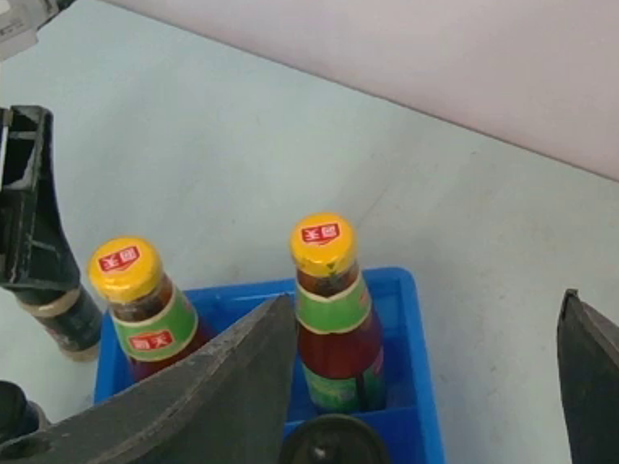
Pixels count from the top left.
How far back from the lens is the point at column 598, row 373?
about 10.9 centimeters

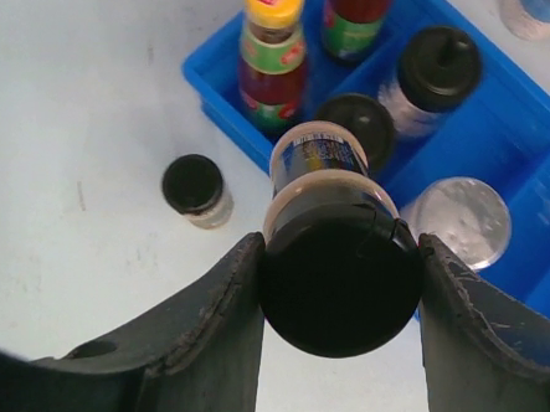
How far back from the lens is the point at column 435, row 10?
about 42.1 centimeters

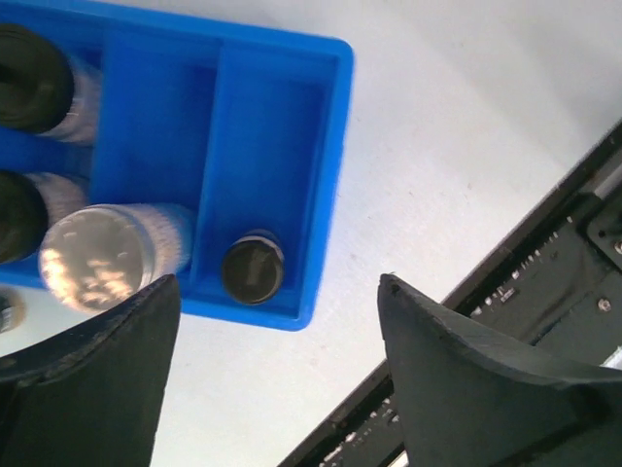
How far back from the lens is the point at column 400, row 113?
about 36.6 centimeters

